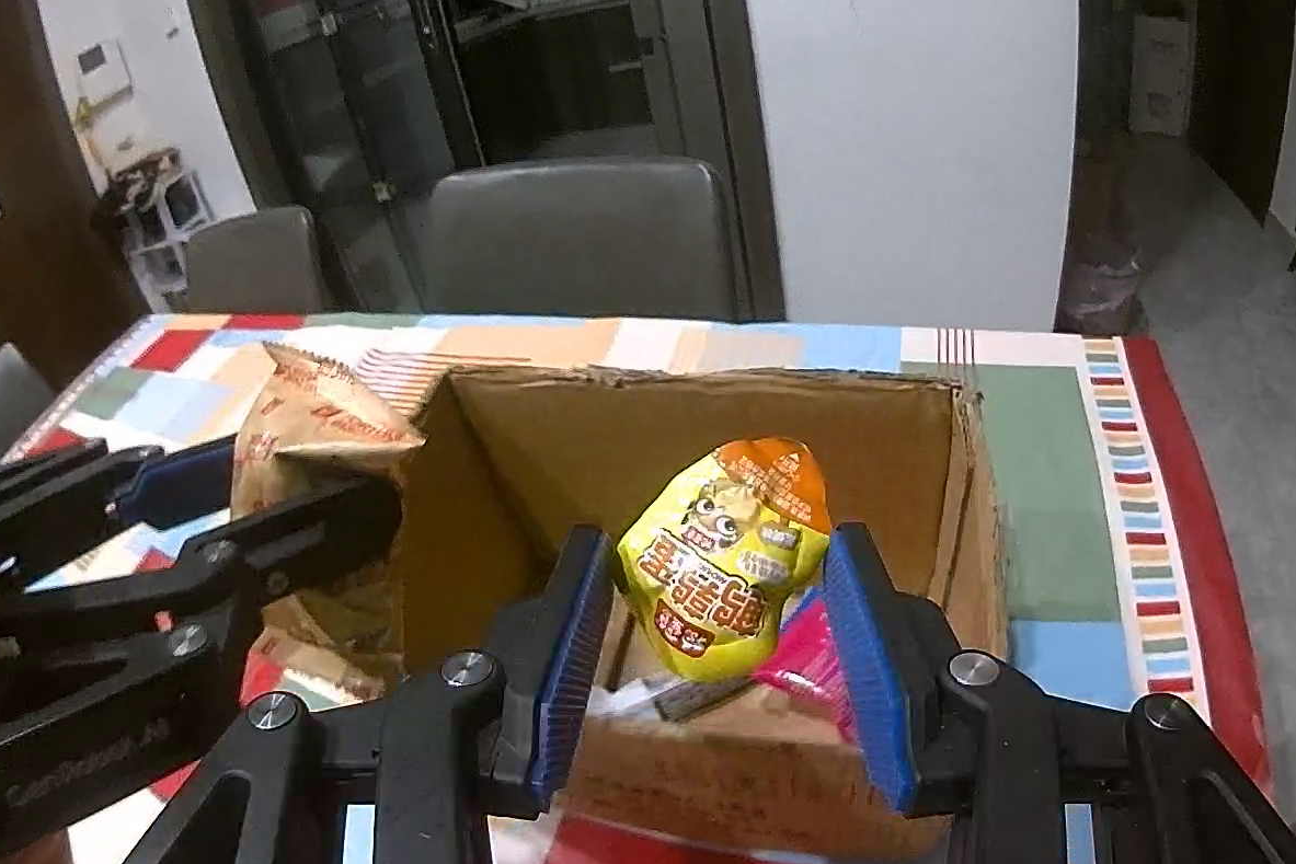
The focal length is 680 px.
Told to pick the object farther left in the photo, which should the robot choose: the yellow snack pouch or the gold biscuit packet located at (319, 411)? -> the gold biscuit packet
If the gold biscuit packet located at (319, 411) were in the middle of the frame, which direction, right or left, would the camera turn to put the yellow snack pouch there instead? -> right
